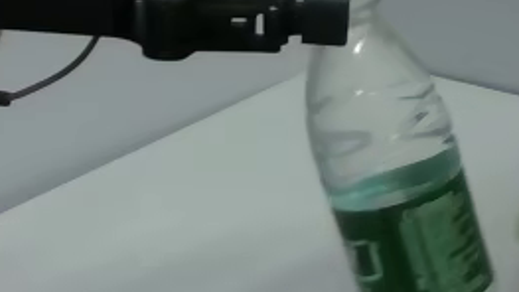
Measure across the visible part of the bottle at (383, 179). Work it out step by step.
Actual span ≈ 5.8 cm
Opposite edges: (328, 196), (459, 156)
Apparent span = √((459 - 328)² + (196 - 156)²) = 137 px
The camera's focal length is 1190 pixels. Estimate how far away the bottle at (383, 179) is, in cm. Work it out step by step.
Depth = focal length × actual span / apparent span = 1190 × 5.8 / 137 = 50.4 cm
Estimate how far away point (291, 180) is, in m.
0.83
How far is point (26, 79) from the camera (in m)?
0.94
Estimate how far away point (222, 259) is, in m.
0.75
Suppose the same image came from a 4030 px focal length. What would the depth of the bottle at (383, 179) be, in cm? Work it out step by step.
Depth = focal length × actual span / apparent span = 4030 × 5.8 / 137 = 170.6 cm
